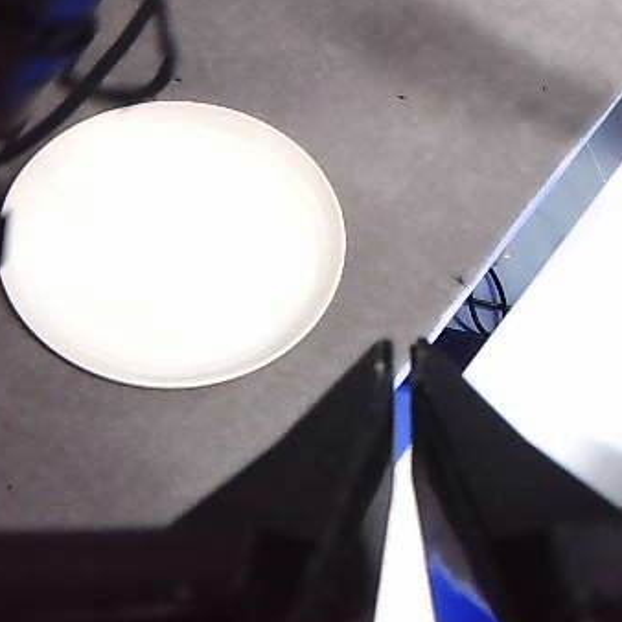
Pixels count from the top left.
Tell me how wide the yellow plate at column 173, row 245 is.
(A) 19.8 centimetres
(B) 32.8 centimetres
(A) 19.8 centimetres
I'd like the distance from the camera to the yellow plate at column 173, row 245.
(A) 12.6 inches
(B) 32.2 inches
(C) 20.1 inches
(C) 20.1 inches
